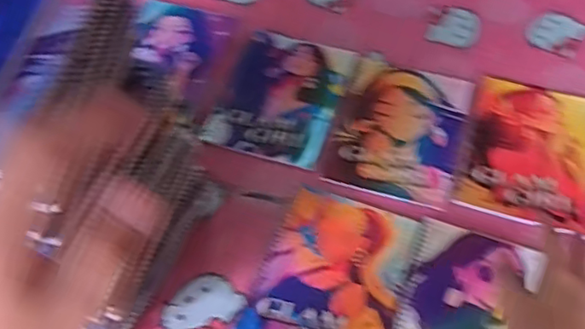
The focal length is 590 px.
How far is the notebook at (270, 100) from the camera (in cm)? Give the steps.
Opposite edges: (300, 40), (253, 154)
True span ≈ 16.1 cm
Span in pixels = √((300 - 253)² + (154 - 40)²) = 123 px
Depth = focal length · true span / span in pixels = 590 · 16.1 / 123 = 77.2 cm
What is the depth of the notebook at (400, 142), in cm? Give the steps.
Opposite edges: (335, 118), (458, 151)
True span ≈ 15.9 cm
Span in pixels = √((458 - 335)² + (151 - 118)²) = 127 px
Depth = focal length · true span / span in pixels = 590 · 15.9 / 127 = 73.9 cm
